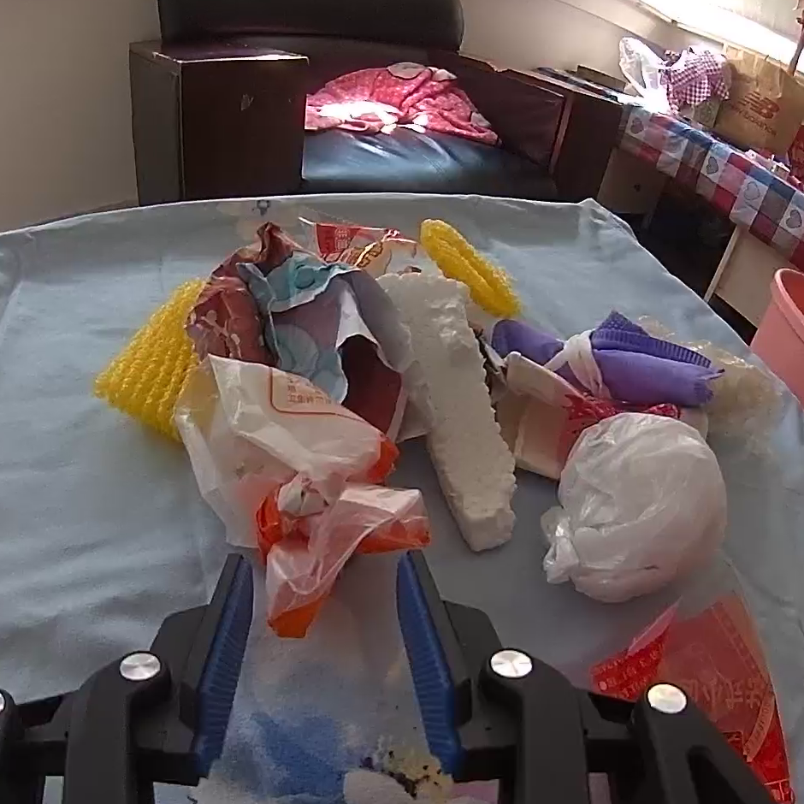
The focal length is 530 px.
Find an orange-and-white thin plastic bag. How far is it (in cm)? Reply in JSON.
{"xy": [290, 467], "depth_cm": 13.7}
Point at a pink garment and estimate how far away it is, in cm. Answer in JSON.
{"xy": [371, 100], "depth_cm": 98.6}
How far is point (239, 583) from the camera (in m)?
0.11
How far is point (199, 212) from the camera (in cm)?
28.8
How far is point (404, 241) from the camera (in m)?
0.22
